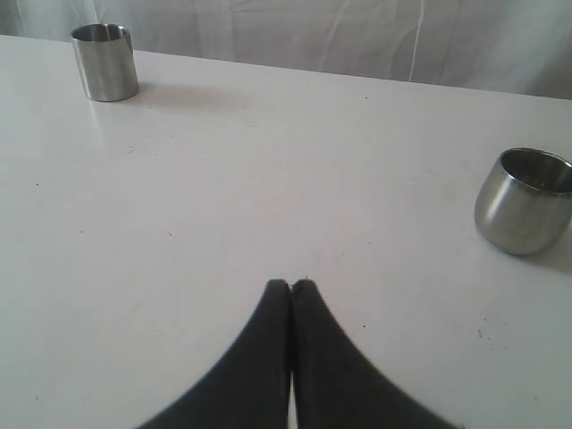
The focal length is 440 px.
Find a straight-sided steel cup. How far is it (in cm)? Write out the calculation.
Position in the image: (105, 63)
Endpoints: (98, 23), (111, 101)
Size in pixels = √((111 - 98)² + (101 - 23)²) = 79 px
Real size ≈ 11.1 cm
Distance = focal length · real size / size in pixels = 440 · 11.1 / 79 = 61.8 cm
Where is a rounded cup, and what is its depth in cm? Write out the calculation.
Position in the image: (523, 201)
Endpoints: (502, 251), (551, 154)
Size in pixels = √((551 - 502)² + (251 - 154)²) = 109 px
Real size ≈ 9.7 cm
Distance = focal length · real size / size in pixels = 440 · 9.7 / 109 = 39.2 cm
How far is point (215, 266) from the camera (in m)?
0.360
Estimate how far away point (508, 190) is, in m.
0.365
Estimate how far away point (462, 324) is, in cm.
32.8
